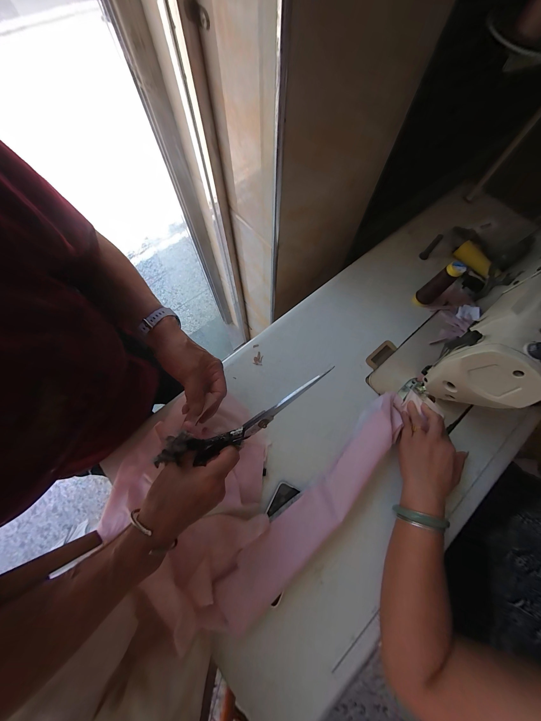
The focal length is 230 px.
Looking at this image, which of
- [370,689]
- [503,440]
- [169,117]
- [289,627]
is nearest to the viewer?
[289,627]

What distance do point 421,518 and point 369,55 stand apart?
660 millimetres

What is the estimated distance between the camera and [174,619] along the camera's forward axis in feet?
0.973

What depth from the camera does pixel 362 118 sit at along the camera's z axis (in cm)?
42.7

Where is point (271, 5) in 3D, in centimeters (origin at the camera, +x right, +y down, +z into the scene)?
(0.1, -36.6, 23.5)

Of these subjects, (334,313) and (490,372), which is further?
(334,313)

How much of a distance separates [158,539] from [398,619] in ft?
1.182

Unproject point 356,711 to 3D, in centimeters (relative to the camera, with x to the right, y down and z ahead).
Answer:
(29.8, 121.2, 78.7)

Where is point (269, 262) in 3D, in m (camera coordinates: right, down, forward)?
(-0.004, -0.246, 0.570)

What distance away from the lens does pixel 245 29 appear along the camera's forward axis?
0.271 m

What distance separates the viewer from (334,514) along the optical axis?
35.7 cm

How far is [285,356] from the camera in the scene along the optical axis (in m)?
0.492

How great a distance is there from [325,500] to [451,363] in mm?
286

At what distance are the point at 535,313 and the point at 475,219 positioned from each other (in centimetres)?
49.2

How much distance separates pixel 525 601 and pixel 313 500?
32.3cm

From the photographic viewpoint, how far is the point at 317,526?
0.354m

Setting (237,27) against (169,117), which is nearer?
(237,27)

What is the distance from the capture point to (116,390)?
29.9 centimetres

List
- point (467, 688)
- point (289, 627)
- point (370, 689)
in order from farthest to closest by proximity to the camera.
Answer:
1. point (370, 689)
2. point (289, 627)
3. point (467, 688)

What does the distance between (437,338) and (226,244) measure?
0.591m

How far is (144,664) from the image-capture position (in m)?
0.267

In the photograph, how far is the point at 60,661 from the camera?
203mm
